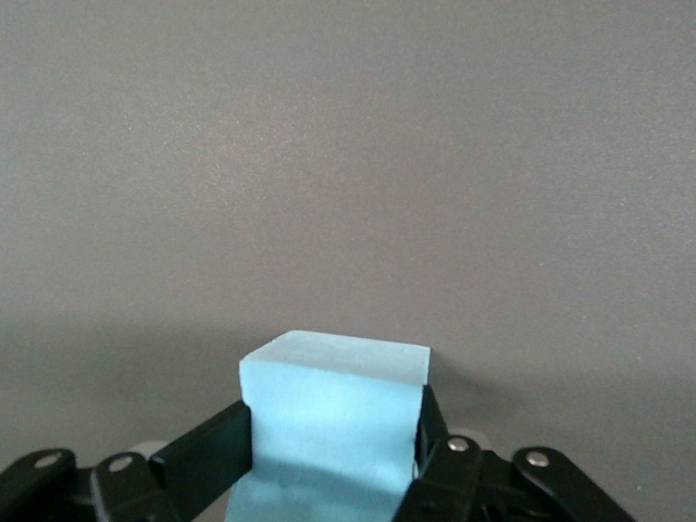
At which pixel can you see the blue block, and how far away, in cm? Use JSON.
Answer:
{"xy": [332, 404], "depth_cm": 14.0}

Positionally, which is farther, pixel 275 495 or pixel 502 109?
pixel 502 109

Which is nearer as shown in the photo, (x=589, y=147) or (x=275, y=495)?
(x=275, y=495)

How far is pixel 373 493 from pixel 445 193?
0.120m

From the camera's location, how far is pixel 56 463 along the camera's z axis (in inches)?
4.14

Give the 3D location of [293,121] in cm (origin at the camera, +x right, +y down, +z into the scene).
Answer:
(-2.6, -6.5, 19.2)

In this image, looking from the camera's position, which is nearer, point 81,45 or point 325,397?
point 325,397

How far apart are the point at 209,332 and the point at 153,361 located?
0.033 m

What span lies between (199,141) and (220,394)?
12.0 cm

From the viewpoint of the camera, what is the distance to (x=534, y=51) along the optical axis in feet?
0.577

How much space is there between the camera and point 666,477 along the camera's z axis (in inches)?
6.63

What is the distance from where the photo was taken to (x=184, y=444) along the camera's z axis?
0.377 ft

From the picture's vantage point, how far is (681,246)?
167mm

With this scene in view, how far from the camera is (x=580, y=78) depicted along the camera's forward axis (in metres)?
0.173

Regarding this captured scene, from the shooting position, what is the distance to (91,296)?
0.209 metres

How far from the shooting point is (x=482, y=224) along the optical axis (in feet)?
0.588

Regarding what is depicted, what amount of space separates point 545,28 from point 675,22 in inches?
1.92

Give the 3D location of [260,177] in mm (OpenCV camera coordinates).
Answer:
(-42, -39, 195)
